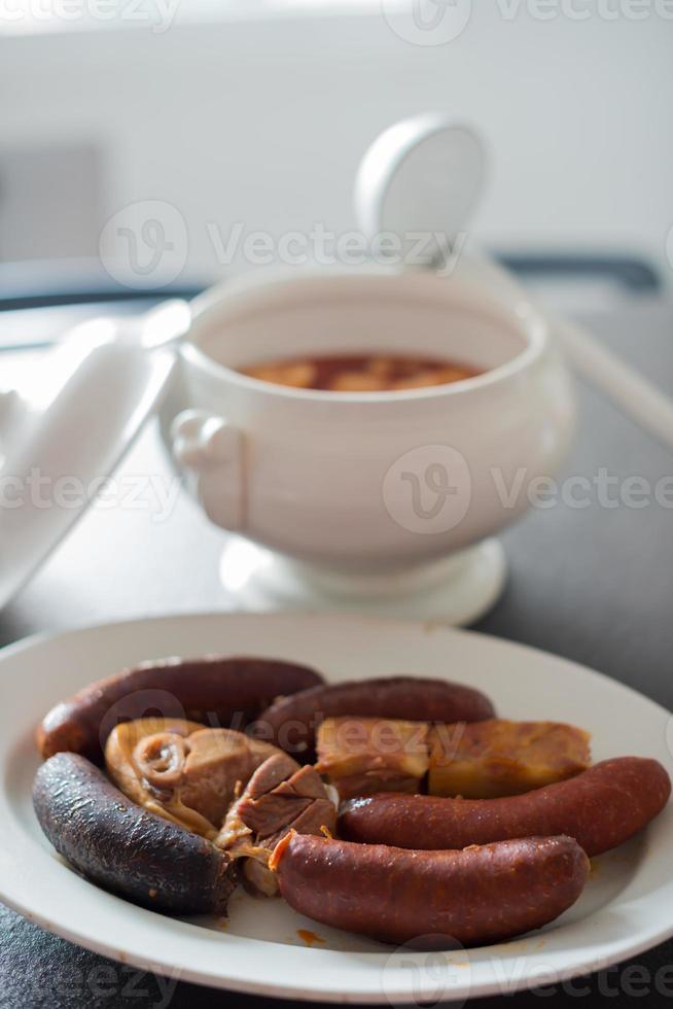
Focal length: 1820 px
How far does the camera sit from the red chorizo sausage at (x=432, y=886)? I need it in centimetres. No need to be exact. about 71 centimeters
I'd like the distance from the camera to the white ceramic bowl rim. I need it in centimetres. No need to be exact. about 101 centimeters
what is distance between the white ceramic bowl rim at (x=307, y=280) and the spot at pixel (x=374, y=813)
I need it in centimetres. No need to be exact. about 36 centimeters
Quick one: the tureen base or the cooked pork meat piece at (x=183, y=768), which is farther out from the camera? the tureen base
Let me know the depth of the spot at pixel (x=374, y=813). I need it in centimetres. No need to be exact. about 76 centimeters
